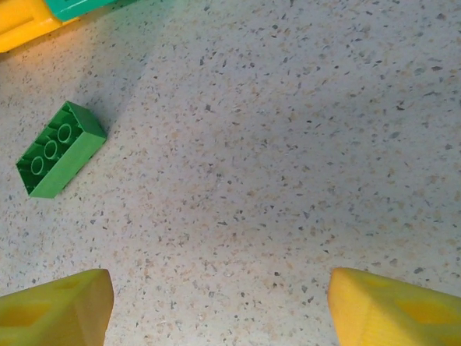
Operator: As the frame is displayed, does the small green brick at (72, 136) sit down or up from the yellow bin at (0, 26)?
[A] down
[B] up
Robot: A
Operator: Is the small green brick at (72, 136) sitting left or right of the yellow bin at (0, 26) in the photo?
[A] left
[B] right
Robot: B
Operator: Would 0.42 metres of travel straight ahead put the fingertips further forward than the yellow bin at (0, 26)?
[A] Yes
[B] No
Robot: A
